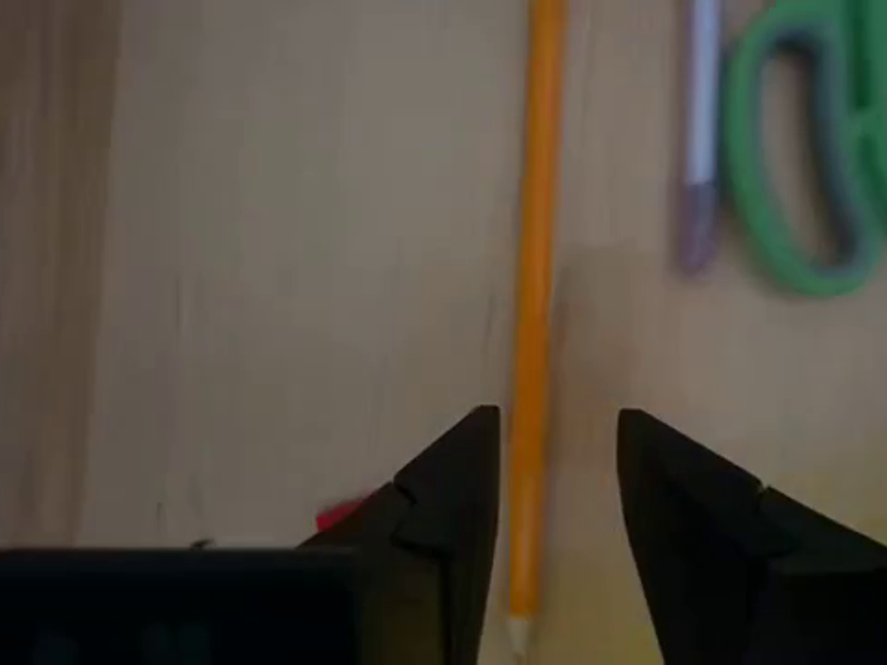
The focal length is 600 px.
To push the purple pen at (x=701, y=135) away from the orange pencil at (x=534, y=278), should I put my hand on the left or right side of the purple pen at (x=701, y=135), as seen from the camera?
A) left B) right
A
Reading this image like a line of English text, which would you reach first, the orange pencil at (x=534, y=278) or the purple pen at (x=701, y=135)?
A) the orange pencil B) the purple pen
A
